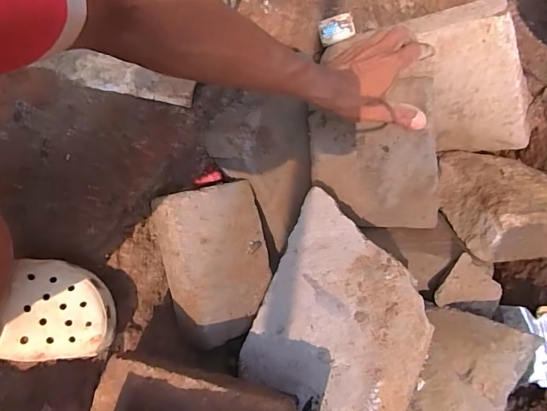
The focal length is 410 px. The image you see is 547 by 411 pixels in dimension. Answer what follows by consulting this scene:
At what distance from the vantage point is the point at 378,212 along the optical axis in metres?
0.575

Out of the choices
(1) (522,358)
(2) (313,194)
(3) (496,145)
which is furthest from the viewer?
(3) (496,145)

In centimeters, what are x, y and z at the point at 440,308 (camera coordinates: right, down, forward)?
(20.4, 12.6, 50.4)

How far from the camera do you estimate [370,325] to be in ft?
1.531

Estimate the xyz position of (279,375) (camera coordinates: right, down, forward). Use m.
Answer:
(0.007, 0.196, 0.481)

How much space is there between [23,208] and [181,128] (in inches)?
8.79

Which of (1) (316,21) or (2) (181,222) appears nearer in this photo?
(2) (181,222)

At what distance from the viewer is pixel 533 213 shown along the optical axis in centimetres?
48.5

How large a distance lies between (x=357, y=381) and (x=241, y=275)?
0.192 m

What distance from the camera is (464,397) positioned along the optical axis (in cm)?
45.5

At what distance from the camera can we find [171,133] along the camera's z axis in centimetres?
56.8

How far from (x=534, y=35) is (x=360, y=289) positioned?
0.446 m

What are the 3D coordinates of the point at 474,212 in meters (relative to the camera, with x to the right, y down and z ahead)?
(0.261, 0.009, 0.531)

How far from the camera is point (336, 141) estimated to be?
561 mm

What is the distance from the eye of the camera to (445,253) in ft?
1.772

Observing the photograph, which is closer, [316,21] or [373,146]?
[373,146]

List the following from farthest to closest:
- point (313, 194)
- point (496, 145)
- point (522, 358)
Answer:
point (496, 145)
point (313, 194)
point (522, 358)

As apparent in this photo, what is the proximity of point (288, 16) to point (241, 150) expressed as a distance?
0.792ft

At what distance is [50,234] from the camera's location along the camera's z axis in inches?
21.10

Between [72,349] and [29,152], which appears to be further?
[29,152]

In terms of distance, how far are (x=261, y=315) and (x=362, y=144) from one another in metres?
0.258

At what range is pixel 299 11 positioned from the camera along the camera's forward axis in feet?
2.050

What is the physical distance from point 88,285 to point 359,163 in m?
0.371
